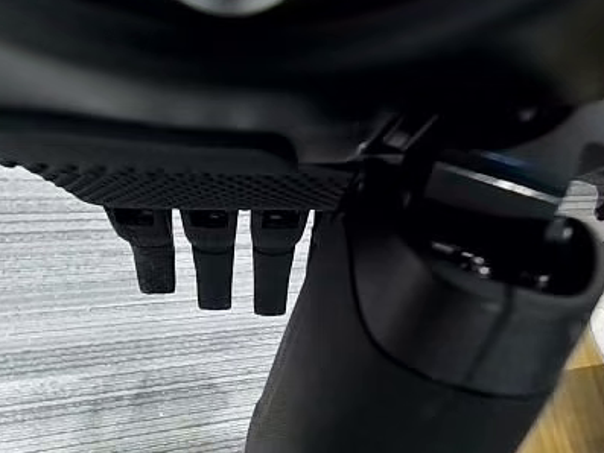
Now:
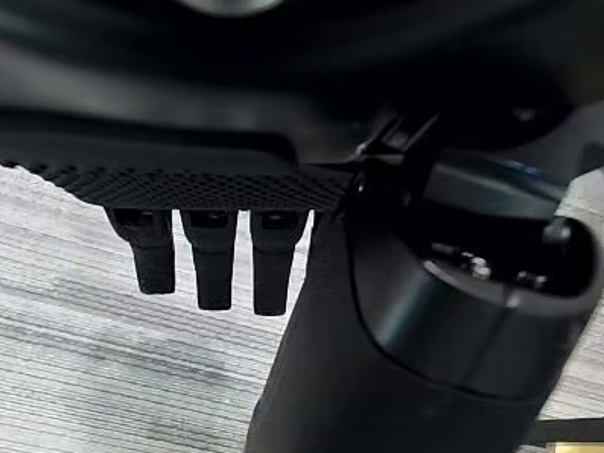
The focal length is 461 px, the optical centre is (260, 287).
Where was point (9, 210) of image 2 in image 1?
out of view
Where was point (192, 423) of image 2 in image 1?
[134, 447]
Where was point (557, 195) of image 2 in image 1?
on the gripper
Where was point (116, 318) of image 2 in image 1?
[23, 377]
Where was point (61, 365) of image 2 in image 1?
out of view
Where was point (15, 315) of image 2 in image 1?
out of view
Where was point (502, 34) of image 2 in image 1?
on the gripper
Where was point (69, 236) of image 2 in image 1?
out of view
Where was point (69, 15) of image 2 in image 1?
on the gripper
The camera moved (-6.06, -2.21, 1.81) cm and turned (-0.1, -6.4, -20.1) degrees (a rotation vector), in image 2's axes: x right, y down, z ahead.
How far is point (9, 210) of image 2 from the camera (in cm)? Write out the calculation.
In image 1: out of view, so can't triangulate
Depth ~ 52.5 cm
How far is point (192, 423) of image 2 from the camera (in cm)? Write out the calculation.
In image 1: (134, 447)
Lens distortion: small
Without the rotation = (134, 447) rotated by (0.1, 6.4, 20.1) degrees = (142, 399)
Disparity in x = 142 - 192 = -50 px
Pixels from centre = 142 - 260 = -118 px
Depth = (focal length * move right - pixels from centre * move ahead) / disparity = (461 * (-6.06) - (-118) * 1.81) / (-50) = (-2793.66 - (-213.58)) / (-50) = -2580.08 / (-50) = 51.6 cm
